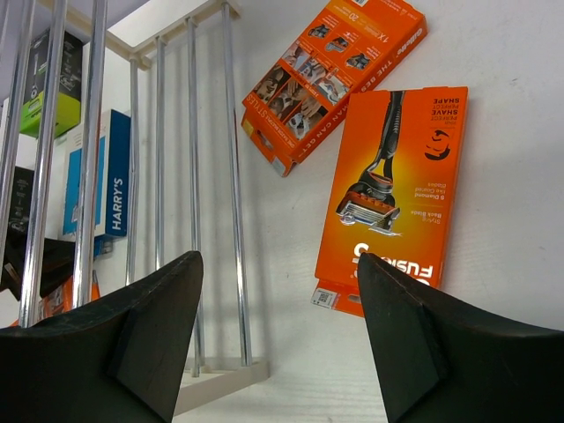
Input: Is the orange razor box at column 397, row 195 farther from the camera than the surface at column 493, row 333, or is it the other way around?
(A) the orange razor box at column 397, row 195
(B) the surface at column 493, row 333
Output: A
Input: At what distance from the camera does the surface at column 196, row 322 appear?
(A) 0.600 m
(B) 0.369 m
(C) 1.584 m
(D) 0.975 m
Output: B
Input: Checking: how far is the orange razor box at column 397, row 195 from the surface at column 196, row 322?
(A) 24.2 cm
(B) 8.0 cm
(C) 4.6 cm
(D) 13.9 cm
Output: A
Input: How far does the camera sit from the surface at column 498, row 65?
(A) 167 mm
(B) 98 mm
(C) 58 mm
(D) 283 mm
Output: D
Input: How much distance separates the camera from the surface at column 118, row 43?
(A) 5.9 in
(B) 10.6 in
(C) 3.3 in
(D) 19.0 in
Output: D
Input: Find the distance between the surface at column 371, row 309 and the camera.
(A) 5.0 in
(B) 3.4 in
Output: A
